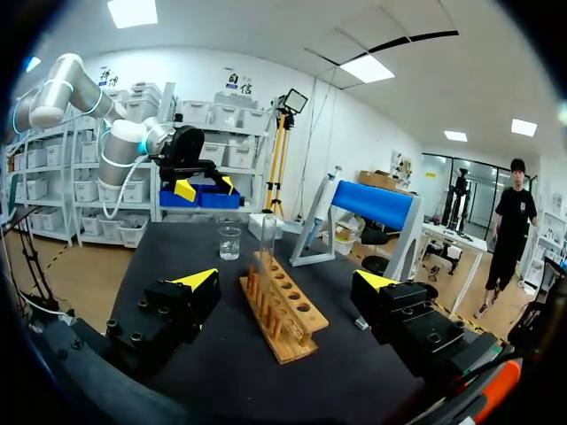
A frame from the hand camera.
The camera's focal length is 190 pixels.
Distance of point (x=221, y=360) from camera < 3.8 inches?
No
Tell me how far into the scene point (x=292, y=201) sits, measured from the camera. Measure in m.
Maybe 2.88 metres.
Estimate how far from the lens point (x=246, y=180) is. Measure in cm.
That's 247 centimetres.
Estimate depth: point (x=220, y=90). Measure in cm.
Roughly 199 centimetres.
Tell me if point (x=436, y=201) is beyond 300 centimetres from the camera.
Yes
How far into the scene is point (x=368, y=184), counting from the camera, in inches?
Estimated at 127 inches.
